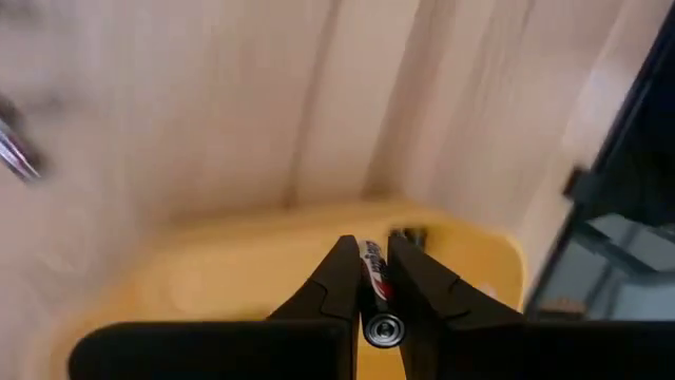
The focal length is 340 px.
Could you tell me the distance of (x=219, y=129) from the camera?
174 millimetres

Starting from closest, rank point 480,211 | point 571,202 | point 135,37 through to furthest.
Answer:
1. point 135,37
2. point 480,211
3. point 571,202

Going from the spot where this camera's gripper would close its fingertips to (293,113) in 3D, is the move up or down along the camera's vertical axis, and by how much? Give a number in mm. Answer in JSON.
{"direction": "up", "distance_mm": 62}

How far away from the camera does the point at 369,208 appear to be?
0.21 metres

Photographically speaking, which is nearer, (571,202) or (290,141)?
(290,141)

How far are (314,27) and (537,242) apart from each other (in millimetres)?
233

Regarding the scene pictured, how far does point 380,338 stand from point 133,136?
15.2 centimetres

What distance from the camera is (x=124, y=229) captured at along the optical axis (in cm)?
17.7

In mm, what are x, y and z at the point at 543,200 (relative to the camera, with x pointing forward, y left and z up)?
(258, -155, -5)

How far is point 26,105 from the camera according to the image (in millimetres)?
147

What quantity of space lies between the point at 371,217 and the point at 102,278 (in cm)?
15.1

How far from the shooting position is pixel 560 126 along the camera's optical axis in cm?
23.8

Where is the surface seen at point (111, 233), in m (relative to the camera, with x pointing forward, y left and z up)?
(0.176, 0.119, -0.021)

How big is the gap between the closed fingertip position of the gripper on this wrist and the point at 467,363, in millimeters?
62

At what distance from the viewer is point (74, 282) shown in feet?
0.59

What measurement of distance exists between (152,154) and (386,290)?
0.465ft

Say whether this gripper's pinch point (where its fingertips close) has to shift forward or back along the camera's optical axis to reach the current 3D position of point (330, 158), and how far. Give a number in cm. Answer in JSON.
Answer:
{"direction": "forward", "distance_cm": 8.8}

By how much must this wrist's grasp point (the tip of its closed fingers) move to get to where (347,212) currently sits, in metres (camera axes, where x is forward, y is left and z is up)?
(0.096, 0.006, 0.008)

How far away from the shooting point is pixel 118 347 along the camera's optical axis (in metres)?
0.03

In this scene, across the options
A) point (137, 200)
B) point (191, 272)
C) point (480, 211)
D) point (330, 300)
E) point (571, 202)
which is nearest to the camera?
point (330, 300)

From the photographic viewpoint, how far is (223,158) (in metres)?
0.18

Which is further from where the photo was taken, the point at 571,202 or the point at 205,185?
the point at 571,202

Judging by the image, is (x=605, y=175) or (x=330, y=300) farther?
(x=605, y=175)

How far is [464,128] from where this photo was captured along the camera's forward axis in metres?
0.22

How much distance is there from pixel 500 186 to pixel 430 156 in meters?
0.07

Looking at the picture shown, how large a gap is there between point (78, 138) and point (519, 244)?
0.29 m

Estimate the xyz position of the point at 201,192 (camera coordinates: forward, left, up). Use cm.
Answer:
(18.3, 7.4, 0.0)
